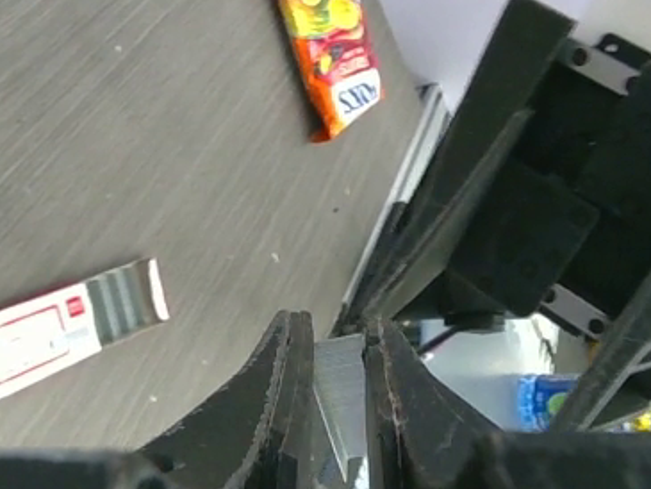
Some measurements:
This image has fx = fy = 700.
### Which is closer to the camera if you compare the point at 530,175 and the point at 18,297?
point at 530,175

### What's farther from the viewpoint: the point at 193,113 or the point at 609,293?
point at 193,113

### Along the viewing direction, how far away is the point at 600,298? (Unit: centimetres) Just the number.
24.7

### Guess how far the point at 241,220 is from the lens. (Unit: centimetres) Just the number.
51.3

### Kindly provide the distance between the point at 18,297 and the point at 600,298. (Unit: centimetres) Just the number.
27.2

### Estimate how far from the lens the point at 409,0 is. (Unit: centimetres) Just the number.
79.0

